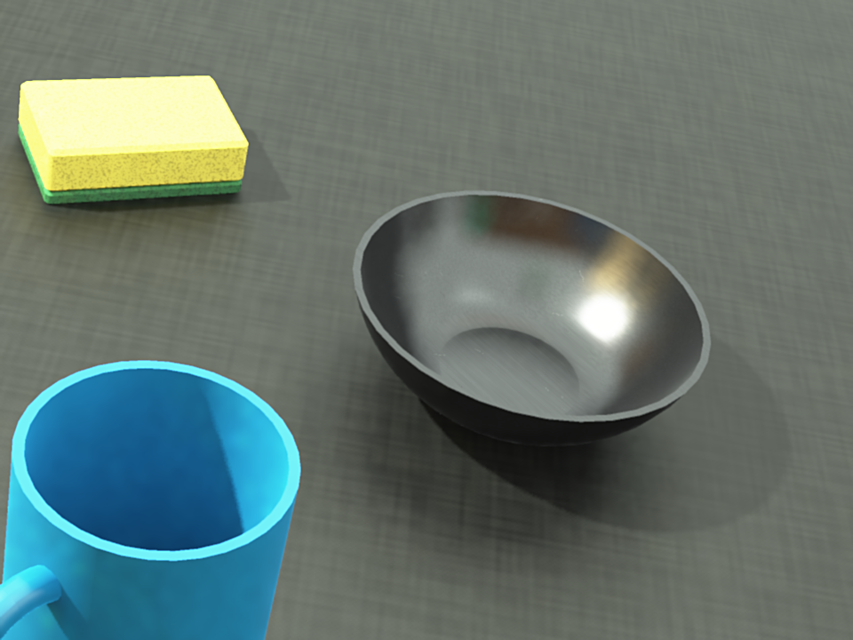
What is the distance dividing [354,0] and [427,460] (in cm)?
36.3

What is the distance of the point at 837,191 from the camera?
85.1 cm

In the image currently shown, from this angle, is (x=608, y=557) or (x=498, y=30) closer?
(x=608, y=557)

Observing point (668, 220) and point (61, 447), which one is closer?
point (61, 447)

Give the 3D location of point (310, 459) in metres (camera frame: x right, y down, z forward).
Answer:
(-0.043, 0.052, 0.614)

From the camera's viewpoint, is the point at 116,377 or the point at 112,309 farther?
the point at 112,309

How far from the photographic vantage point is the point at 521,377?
67.1 cm

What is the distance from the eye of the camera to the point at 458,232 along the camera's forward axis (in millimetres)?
698

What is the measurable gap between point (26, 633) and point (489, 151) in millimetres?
428

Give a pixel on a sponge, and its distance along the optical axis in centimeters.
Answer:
(130, 139), 70.5 centimeters

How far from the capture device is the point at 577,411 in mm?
661

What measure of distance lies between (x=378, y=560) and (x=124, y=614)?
17.1 cm

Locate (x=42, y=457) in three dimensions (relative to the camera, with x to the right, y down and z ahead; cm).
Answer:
(-10.6, 3.8, 45.7)

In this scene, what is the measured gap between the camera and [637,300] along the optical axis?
0.691m

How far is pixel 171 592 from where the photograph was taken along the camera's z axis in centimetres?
41.7

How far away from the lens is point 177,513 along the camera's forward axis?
49.8 centimetres

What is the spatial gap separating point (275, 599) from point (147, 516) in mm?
74

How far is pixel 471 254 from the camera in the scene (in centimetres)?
70.1
